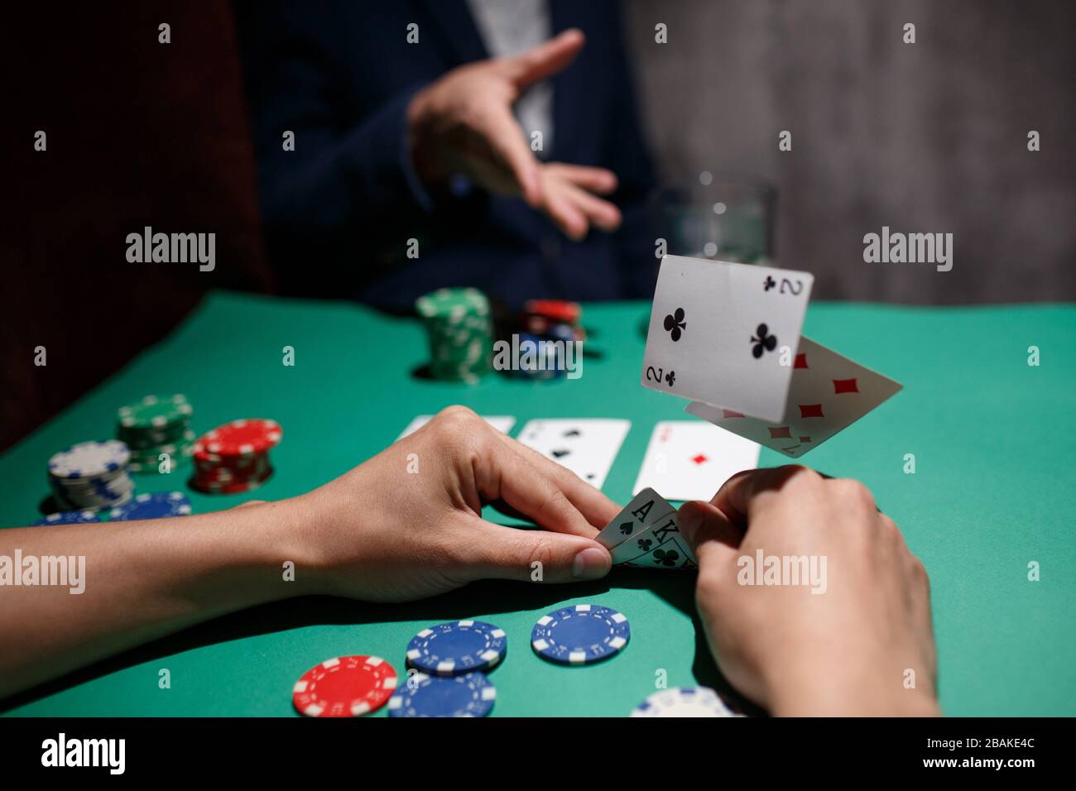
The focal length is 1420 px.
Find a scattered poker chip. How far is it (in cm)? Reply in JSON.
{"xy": [684, 704], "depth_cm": 54.0}
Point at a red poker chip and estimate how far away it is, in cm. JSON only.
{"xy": [344, 687], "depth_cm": 56.6}
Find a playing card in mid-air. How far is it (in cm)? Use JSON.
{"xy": [809, 403], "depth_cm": 58.8}
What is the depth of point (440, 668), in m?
0.569
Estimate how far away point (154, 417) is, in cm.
79.6
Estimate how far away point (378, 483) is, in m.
0.615
